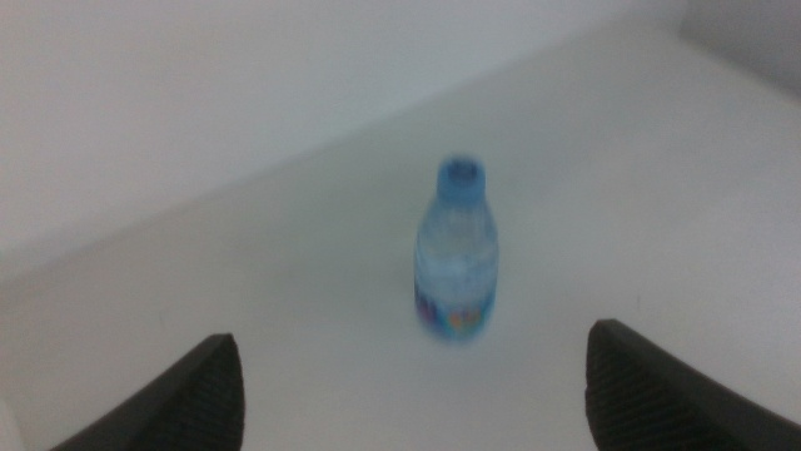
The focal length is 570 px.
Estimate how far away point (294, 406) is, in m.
0.438
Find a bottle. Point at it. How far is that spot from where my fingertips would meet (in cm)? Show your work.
Where the fingertips would meet: pixel (417, 372), depth ~ 11.9 cm
Bottle: pixel (457, 233), depth ~ 38.0 cm
Ahead = object depth - fingertip depth = 38.0 - 11.9 = 26.1 cm
Right of the fingertips ~ 3.5 cm
Down from the fingertips ~ -2.5 cm
Distance = sqrt(ahead**2 + right**2 + down**2) = sqrt(26.1**2 + 3.5**2 + (-2.5)**2) = 26.5 cm
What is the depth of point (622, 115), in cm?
66.6
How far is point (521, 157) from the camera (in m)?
0.628
